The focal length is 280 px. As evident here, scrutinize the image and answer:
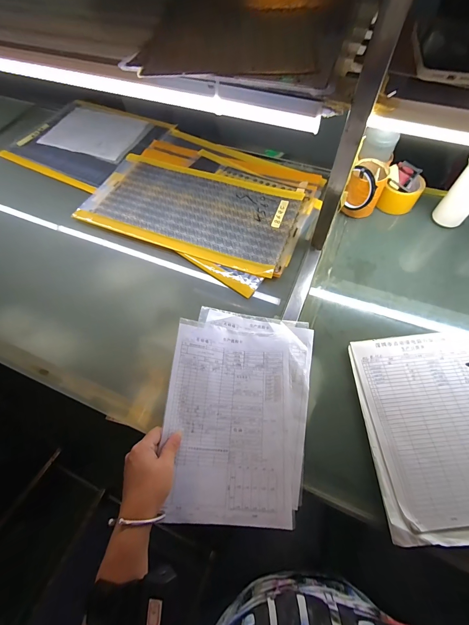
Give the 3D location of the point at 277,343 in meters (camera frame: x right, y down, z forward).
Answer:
(0.082, 0.059, 0.533)

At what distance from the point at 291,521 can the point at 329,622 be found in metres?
0.195

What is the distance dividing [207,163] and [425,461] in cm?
84.2

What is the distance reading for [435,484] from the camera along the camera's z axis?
416mm

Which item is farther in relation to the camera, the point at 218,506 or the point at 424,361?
the point at 424,361

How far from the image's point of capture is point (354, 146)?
432 millimetres

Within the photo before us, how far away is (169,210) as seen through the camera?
0.707m

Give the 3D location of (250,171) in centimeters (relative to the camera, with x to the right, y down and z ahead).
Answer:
(4.5, -39.1, 77.3)

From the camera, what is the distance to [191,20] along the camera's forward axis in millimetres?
1274

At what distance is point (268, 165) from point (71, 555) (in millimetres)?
1221

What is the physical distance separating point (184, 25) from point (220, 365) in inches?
63.36

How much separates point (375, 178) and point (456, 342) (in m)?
0.372

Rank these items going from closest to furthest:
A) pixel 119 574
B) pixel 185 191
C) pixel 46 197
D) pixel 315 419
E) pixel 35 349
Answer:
pixel 119 574 < pixel 315 419 < pixel 35 349 < pixel 185 191 < pixel 46 197

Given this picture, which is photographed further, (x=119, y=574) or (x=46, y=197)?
(x=46, y=197)

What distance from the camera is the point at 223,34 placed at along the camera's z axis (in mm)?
1412

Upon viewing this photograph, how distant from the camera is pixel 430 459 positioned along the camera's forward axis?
0.431 m

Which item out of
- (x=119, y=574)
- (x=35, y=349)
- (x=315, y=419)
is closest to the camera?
(x=119, y=574)

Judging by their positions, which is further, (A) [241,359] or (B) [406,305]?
(B) [406,305]

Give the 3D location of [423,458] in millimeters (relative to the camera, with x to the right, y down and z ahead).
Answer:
(294, 226, 433)

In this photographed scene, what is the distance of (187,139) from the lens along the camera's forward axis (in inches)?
33.43

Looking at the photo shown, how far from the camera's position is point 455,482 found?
1.367 ft

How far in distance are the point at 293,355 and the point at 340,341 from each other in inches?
3.80

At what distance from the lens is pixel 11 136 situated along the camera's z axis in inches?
35.41
